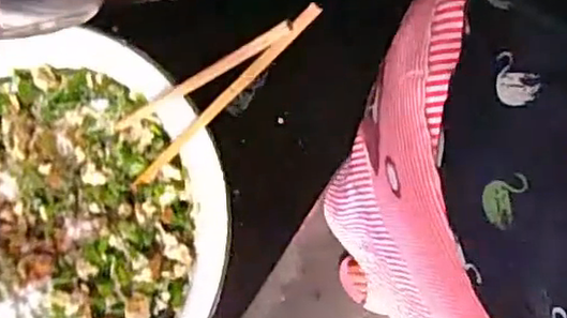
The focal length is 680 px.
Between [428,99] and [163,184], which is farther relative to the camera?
[163,184]

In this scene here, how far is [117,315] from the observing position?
1.532 feet

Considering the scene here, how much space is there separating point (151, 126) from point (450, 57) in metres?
0.230

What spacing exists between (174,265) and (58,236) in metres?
0.083

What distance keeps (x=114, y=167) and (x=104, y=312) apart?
0.101 meters

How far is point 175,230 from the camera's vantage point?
48.2cm

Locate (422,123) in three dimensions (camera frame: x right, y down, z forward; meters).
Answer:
(0.076, -0.019, 0.369)

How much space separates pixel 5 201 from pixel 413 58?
0.310m

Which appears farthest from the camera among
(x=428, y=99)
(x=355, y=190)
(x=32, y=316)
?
(x=355, y=190)

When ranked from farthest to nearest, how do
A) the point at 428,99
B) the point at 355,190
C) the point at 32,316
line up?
the point at 355,190
the point at 32,316
the point at 428,99

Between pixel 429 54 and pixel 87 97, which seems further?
pixel 87 97

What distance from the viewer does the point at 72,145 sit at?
1.623 ft

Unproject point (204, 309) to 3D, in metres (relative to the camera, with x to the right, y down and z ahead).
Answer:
(-0.050, 0.096, 0.438)

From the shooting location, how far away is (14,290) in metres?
0.455

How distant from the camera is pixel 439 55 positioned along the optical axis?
359 mm

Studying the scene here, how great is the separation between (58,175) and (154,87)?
0.095 metres

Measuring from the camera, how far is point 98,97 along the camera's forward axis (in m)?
0.488

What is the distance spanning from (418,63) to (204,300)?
202 millimetres

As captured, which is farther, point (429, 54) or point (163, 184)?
point (163, 184)

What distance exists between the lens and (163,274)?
477mm

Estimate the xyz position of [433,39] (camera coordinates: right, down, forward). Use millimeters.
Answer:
(81, -65, 365)

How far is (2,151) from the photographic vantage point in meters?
0.510

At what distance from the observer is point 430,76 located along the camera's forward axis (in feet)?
1.191
